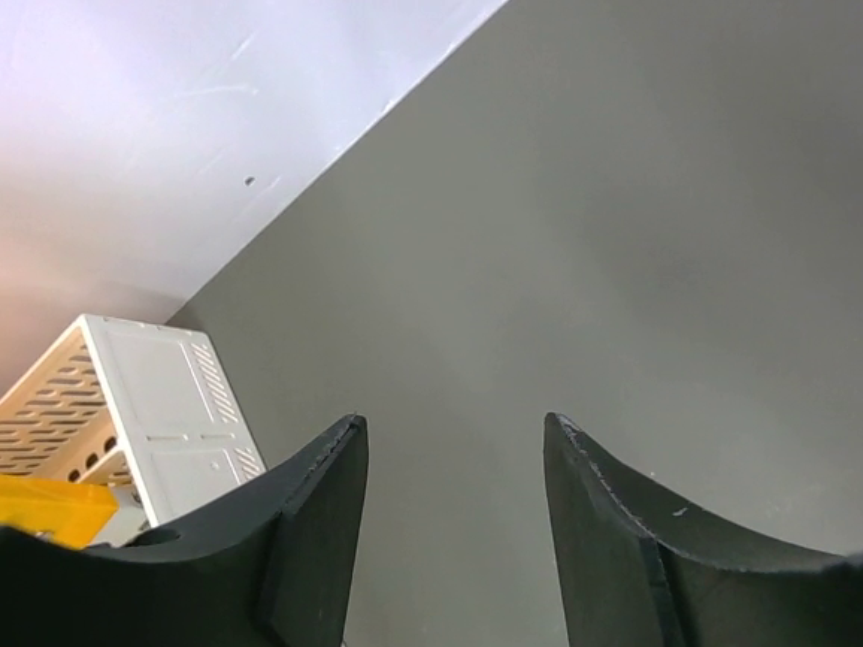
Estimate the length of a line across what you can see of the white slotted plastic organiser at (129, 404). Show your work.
True span ≈ 14.6 cm
Edges: (18, 381), (258, 454)
Span in the image = sqrt((258 - 18)^2 + (454 - 381)^2) = 251 px
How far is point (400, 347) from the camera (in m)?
0.336
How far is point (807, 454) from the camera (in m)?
0.246
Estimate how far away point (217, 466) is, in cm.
33.6
